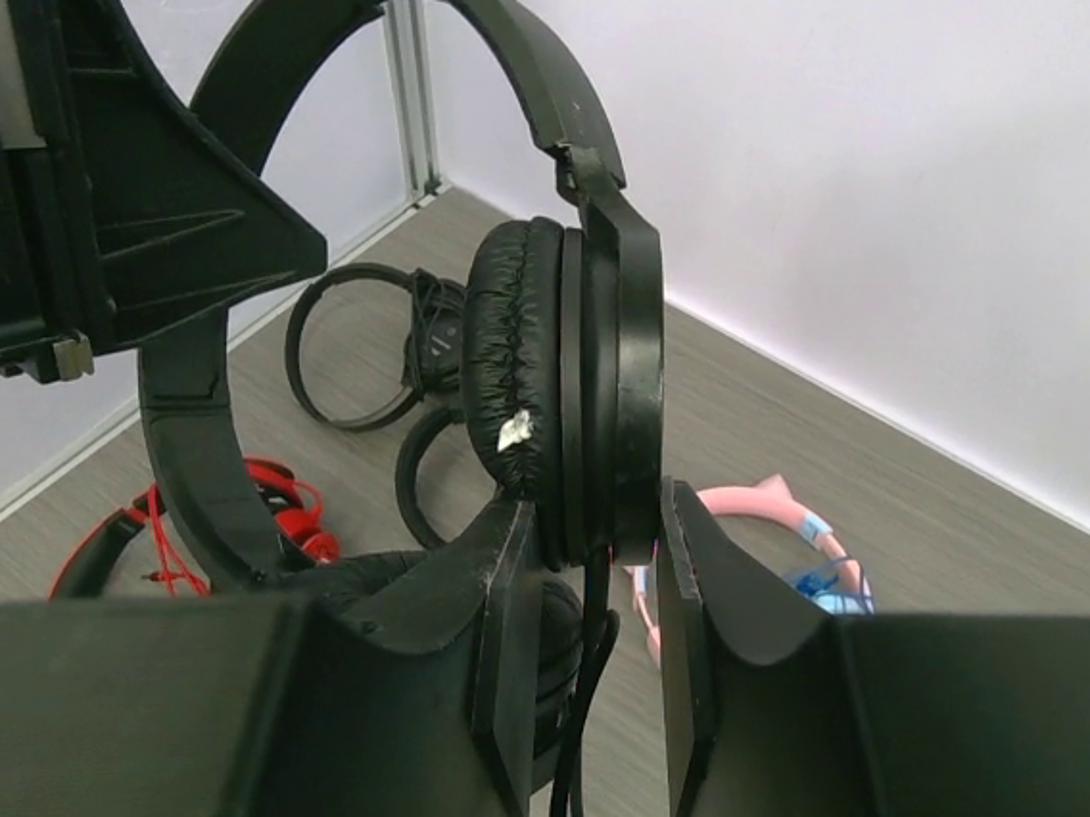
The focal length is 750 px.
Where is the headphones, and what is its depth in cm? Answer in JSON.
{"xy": [83, 578], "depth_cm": 52.8}
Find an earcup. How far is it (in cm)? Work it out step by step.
Location: (509, 340)
Endpoints: (511, 223), (511, 495)
Apparent size = 495 - 223 = 272 px
Real size ≈ 5.1 cm
Depth = focal length * real size / apparent size = 750 * 5.1 / 272 = 14.1 cm
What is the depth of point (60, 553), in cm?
56.6
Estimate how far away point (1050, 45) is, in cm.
46.0
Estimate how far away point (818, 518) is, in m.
0.611
